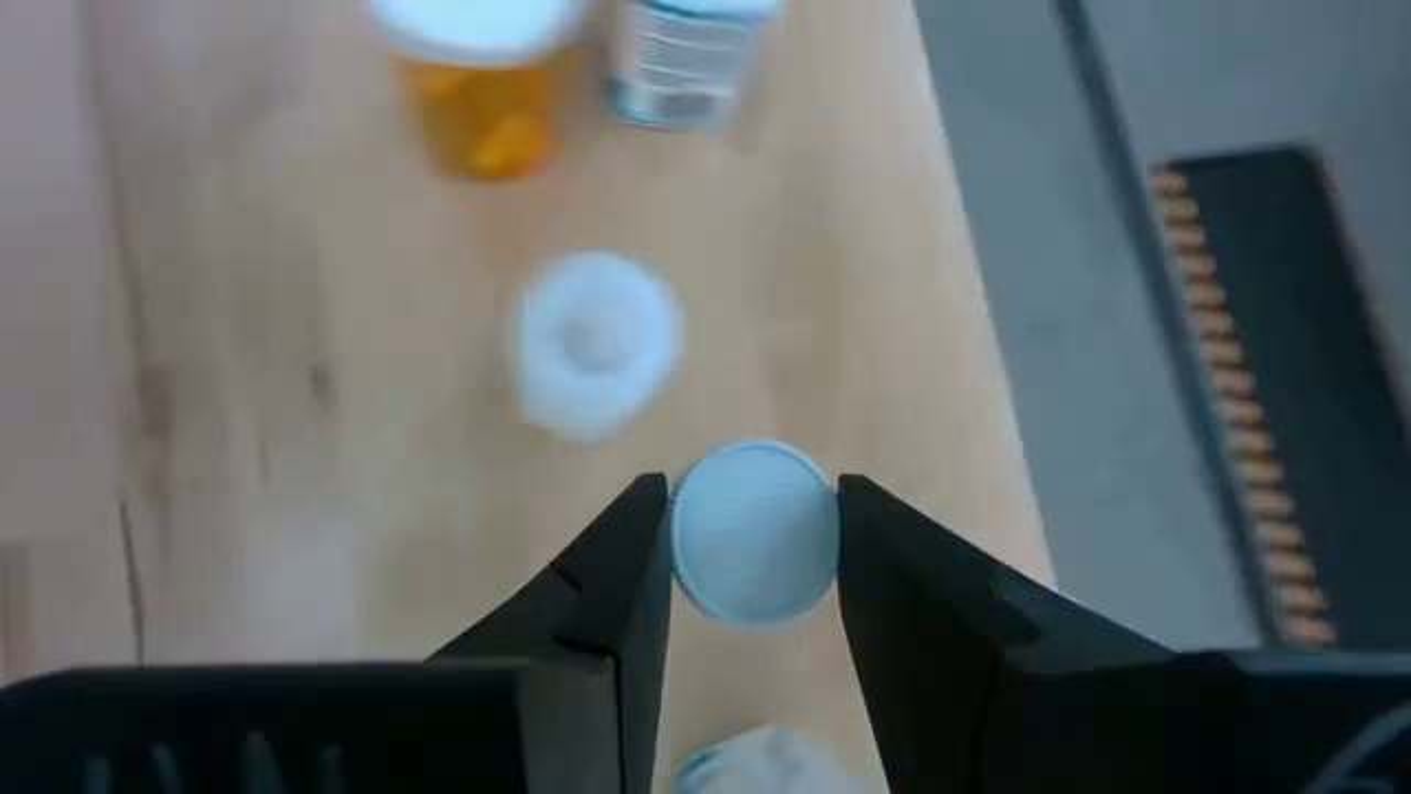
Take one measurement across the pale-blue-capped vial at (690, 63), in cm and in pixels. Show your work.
Real span ≈ 3.9 cm
Edge pixels: (611, 63), (755, 63)
Span in pixels = 755 − 611 = 144 px
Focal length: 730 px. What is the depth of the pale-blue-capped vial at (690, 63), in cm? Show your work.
Distance = focal length × real span ÷ span in pixels = 730 × 3.9 ÷ 144 = 19.8 cm
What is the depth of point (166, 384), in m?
0.309
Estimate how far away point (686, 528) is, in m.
0.100
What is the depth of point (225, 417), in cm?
31.2
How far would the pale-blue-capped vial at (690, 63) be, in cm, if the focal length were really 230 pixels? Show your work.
Distance = focal length × real span ÷ span in pixels = 230 × 3.9 ÷ 144 = 6.2 cm
